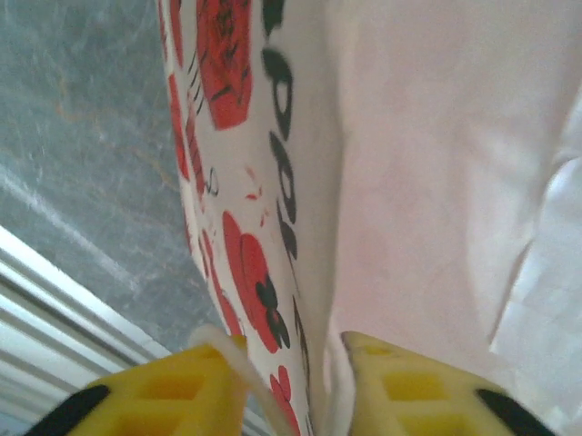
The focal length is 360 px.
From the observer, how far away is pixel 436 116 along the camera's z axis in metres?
0.27

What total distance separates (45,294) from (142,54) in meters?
0.20

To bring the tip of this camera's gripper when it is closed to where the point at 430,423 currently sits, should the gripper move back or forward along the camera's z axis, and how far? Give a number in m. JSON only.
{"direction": "back", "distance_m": 0.035}

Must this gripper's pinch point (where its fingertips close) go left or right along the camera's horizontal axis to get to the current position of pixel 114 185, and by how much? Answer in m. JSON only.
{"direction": "left", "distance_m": 0.134}

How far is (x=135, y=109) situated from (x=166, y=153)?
0.128ft

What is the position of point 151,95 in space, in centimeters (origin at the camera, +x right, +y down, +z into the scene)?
(-9.8, -8.9, 25.8)

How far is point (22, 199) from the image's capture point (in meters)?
0.25

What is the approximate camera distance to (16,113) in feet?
0.75

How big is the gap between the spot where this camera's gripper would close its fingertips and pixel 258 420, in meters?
0.46

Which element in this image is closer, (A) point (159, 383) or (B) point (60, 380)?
(A) point (159, 383)

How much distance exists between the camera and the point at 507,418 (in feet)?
0.18

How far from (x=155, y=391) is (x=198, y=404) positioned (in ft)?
0.04

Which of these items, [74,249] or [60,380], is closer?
[74,249]

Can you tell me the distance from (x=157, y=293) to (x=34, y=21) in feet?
0.74

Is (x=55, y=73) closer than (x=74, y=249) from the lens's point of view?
Yes

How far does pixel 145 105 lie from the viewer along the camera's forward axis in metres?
0.26

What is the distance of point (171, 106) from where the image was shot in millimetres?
262

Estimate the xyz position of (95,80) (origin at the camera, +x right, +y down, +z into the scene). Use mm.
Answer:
(-129, -94, 239)

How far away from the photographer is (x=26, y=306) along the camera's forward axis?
0.29m

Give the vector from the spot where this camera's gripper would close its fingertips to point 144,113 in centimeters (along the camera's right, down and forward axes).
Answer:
(-10.6, -11.2, 16.7)

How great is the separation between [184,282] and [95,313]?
7.9 cm

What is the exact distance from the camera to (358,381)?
0.07m

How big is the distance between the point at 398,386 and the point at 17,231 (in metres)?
0.29

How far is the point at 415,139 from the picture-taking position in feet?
0.89

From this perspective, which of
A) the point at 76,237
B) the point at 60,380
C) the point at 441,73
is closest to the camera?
the point at 441,73

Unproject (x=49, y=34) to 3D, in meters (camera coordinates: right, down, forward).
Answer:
(-0.146, -0.114, 0.219)

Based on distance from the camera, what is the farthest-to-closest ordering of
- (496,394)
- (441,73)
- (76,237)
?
(76,237)
(441,73)
(496,394)
